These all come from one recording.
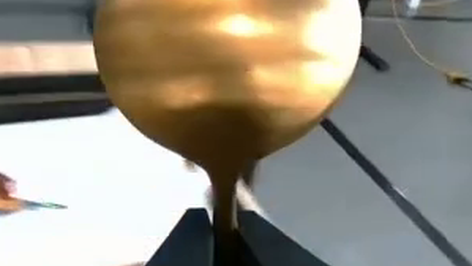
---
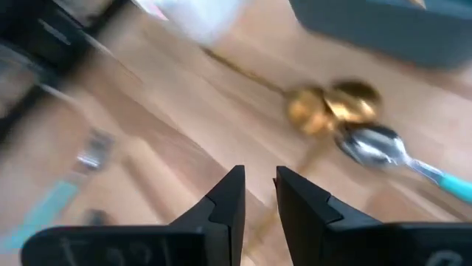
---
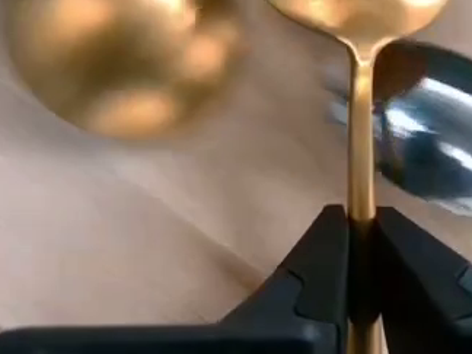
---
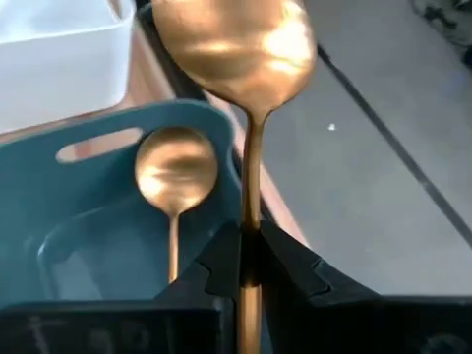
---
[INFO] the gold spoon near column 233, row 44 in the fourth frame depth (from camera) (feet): 0.3
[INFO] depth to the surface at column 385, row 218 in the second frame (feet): 0.6
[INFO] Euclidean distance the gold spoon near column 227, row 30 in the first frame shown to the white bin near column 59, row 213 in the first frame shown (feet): 0.9
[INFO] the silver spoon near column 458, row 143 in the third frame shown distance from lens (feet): 0.4
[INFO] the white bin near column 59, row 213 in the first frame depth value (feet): 1.1
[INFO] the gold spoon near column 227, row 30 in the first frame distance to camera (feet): 0.3
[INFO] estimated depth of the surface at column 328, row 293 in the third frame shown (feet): 0.2
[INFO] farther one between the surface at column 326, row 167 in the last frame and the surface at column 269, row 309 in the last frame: surface at column 326, row 167 in the last frame
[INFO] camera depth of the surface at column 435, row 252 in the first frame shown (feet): 6.0
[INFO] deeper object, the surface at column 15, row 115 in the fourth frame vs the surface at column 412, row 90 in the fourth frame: surface at column 412, row 90 in the fourth frame
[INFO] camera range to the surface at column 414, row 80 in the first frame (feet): 9.8
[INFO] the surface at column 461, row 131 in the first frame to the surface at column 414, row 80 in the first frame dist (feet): 1.6
